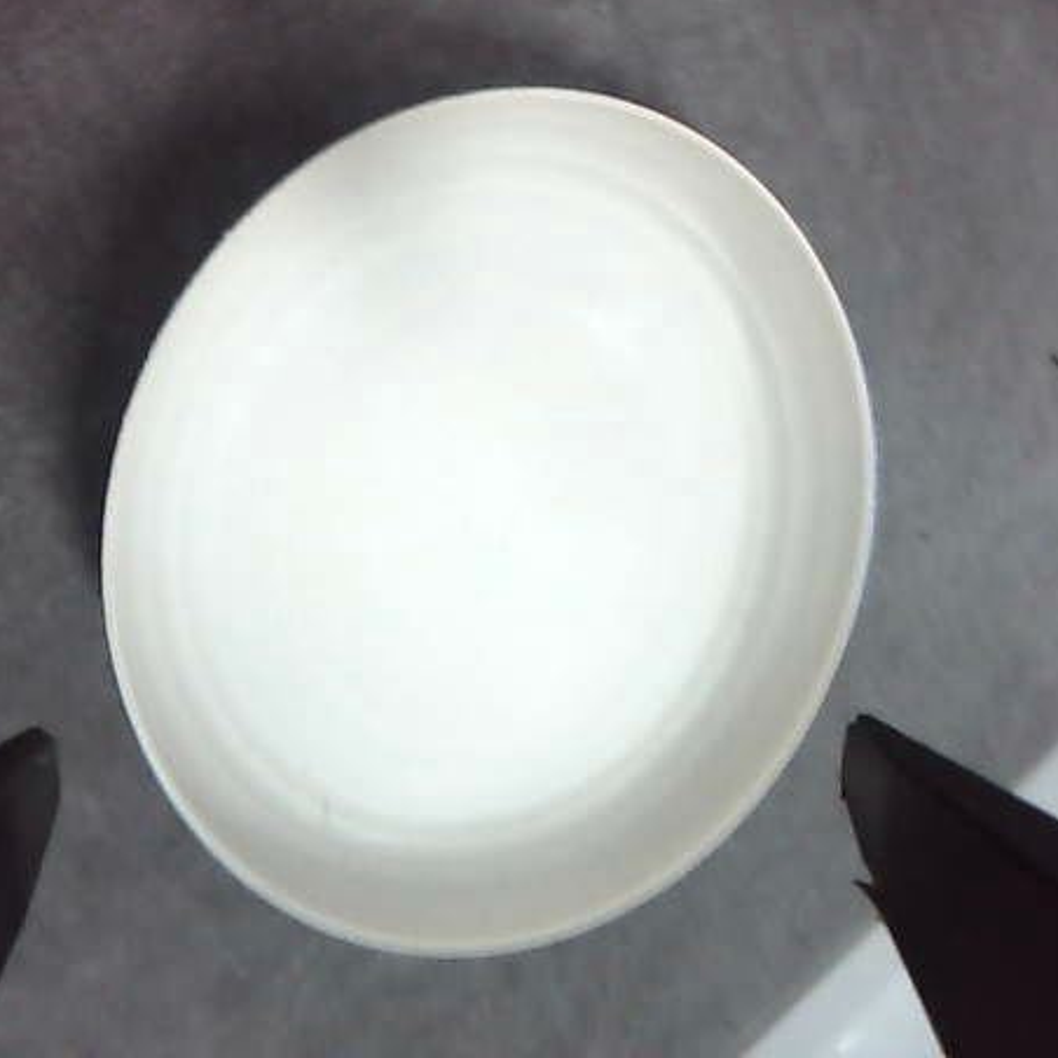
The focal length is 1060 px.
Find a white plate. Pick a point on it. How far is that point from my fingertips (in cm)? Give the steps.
Where the fingertips would meet: at (464, 752), depth ≈ 12.3 cm
White plate: at (485, 523), depth ≈ 27.2 cm
Ahead = object depth - fingertip depth = 27.2 - 12.3 = 14.9 cm
Right of the fingertips ≈ 0.7 cm
Down from the fingertips ≈ -2.3 cm
Straight-line distance = √(ahead² + right² + down²) = √(14.9² + 0.7² + (-2.3)²) = 15.1 cm
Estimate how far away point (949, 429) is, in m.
0.34
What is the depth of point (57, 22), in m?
0.23
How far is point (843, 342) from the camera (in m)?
0.28
